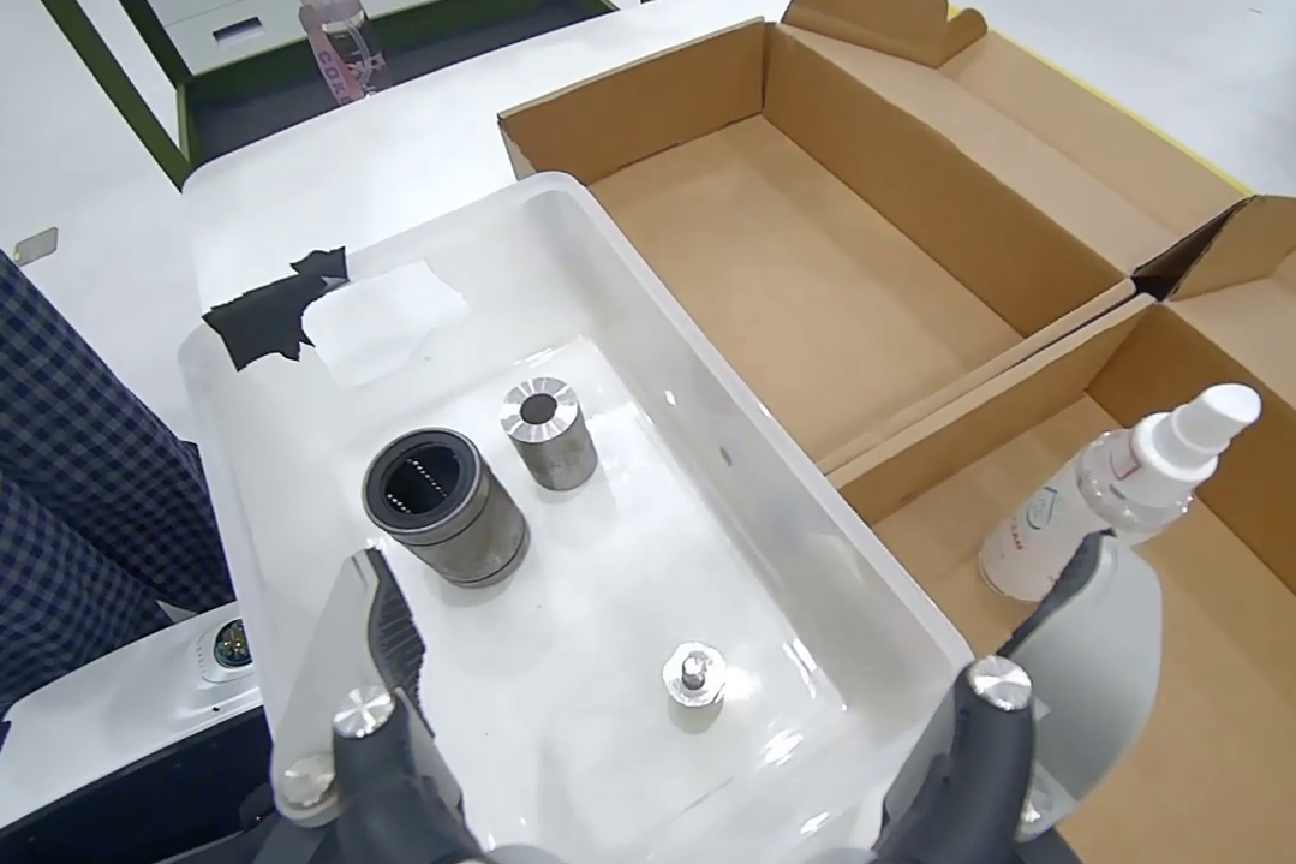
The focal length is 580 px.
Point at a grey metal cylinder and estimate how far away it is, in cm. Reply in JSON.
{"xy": [547, 433], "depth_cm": 26.9}
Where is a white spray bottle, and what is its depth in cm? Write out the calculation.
Location: (1087, 494)
Opposite edges: (1095, 440), (1148, 538)
Span in the image = √((1148 - 1095)² + (538 - 440)²) = 111 px
True span ≈ 3.9 cm
Distance from the camera = focal length × true span / span in the image = 580 × 3.9 / 111 = 20.4 cm
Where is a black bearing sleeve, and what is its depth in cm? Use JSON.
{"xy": [447, 508], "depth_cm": 23.2}
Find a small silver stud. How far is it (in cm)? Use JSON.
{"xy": [696, 675], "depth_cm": 21.9}
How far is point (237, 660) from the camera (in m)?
0.505
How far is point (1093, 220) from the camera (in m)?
0.306
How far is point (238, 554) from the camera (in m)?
0.196
